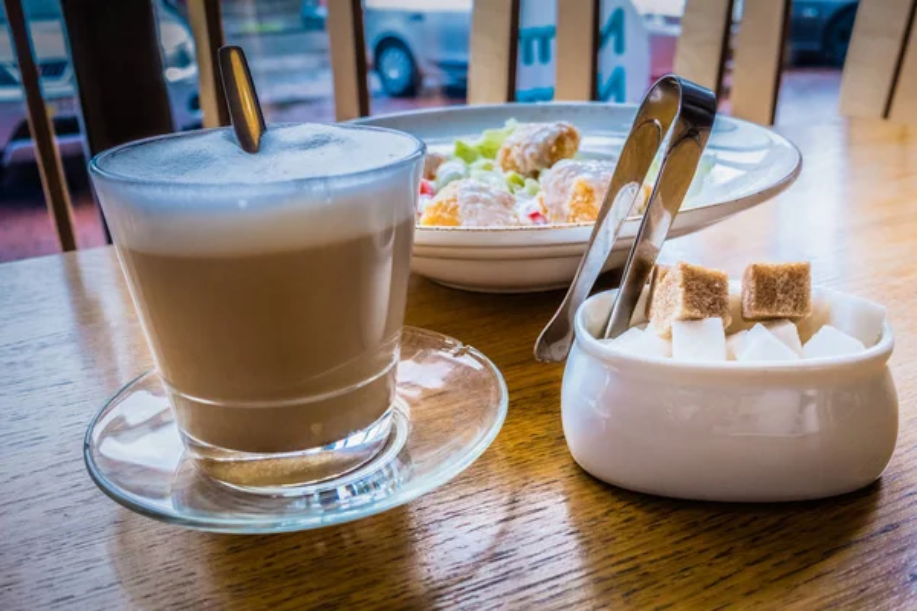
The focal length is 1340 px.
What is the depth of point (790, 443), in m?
0.428
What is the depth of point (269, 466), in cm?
45.8
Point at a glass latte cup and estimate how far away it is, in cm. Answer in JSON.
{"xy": [271, 290], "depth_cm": 43.2}
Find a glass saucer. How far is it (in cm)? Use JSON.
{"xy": [390, 480], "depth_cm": 44.9}
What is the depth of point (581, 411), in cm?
45.4
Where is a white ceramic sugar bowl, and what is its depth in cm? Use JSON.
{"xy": [726, 419], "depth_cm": 42.9}
